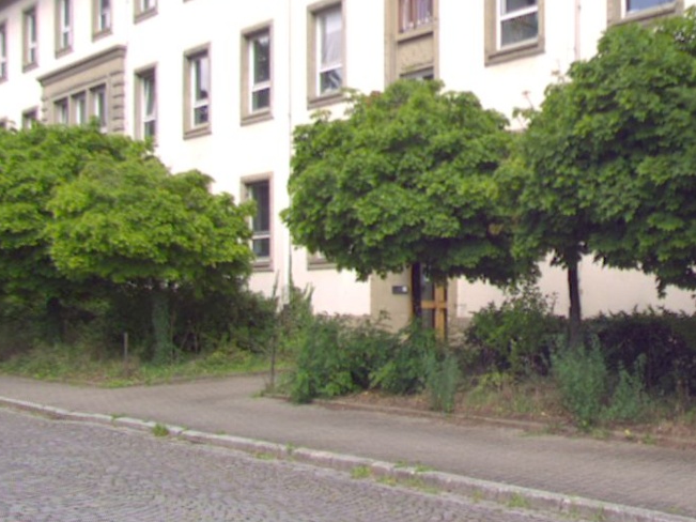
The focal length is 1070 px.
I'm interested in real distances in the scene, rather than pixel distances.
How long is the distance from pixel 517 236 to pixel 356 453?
507cm

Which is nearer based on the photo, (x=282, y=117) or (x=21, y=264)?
(x=21, y=264)

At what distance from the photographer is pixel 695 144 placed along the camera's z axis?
9232 millimetres

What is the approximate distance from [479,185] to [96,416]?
6.50m

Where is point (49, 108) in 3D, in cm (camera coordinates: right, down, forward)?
(-938, -473, 3614)

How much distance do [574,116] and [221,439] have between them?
17.5 feet

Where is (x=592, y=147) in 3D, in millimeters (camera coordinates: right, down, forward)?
(2369, -1077, 10112)

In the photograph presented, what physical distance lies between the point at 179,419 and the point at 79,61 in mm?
22789

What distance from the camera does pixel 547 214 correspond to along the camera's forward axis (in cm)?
1148

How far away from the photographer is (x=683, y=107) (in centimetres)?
940

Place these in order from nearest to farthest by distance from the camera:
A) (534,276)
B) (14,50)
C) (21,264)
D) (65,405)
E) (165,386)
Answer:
(534,276)
(65,405)
(165,386)
(21,264)
(14,50)

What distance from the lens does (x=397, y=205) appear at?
13447 millimetres

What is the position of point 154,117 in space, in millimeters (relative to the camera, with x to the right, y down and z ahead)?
(-5120, -3793, 30114)

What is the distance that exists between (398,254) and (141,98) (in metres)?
19.2

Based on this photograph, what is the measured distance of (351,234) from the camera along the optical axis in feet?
46.7

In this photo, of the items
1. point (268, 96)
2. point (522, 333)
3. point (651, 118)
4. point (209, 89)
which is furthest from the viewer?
point (209, 89)

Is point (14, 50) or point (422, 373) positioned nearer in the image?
point (422, 373)

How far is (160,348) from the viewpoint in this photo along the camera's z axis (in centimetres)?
2067

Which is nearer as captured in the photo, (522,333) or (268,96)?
(522,333)

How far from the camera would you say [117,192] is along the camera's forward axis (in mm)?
19757

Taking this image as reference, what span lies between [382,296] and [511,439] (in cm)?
1083

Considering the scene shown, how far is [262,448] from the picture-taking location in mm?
11572

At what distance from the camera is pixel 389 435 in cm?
1169
